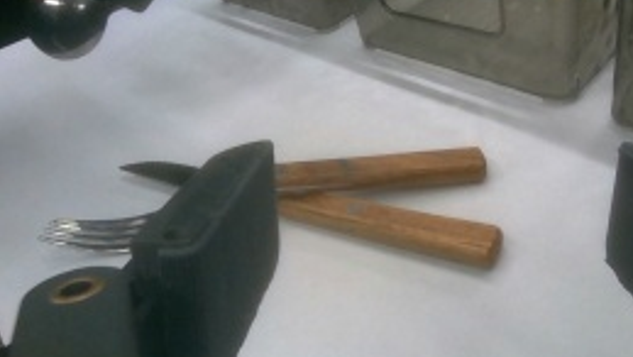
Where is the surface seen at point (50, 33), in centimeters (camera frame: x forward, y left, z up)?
(29.7, 13.9, 7.7)

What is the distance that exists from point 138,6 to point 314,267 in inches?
6.48

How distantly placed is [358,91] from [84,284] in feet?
0.821

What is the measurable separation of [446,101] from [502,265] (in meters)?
0.111

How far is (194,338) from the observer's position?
7.2 centimetres

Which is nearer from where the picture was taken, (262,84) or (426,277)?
(426,277)

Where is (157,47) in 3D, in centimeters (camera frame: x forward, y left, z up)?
(43.1, 12.2, 10.3)

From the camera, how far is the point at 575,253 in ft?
0.619

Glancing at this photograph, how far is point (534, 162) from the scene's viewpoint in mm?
227

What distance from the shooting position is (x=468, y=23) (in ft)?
0.865

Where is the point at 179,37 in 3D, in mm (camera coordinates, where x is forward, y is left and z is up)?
(434, 107, 112)

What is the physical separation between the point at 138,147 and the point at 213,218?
0.887 ft

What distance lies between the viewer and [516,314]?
18.0cm

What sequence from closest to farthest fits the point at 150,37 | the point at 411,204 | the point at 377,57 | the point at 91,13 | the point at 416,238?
the point at 416,238 → the point at 411,204 → the point at 91,13 → the point at 377,57 → the point at 150,37

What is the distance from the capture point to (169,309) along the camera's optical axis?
0.071 m

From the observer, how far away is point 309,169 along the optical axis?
0.238 metres

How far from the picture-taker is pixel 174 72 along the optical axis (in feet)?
1.284

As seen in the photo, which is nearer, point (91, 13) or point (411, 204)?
point (411, 204)

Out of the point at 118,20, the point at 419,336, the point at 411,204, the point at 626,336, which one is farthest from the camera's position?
the point at 118,20

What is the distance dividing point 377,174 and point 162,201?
0.387 feet

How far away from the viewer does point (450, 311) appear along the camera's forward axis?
18.9 centimetres

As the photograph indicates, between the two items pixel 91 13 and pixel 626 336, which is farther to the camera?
pixel 91 13

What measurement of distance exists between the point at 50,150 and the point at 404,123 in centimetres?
22.6
